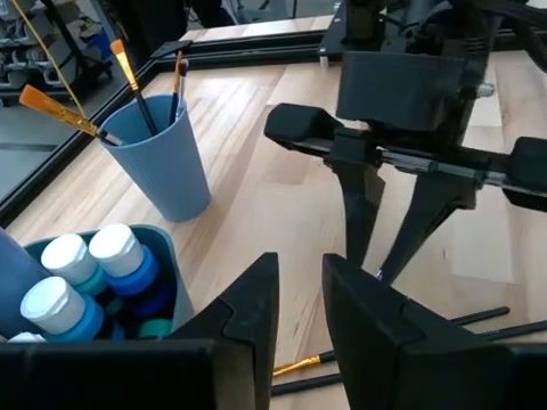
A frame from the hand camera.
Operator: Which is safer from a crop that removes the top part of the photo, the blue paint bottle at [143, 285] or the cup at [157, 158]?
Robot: The blue paint bottle.
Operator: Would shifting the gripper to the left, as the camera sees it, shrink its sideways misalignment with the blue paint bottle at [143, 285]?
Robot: Yes.
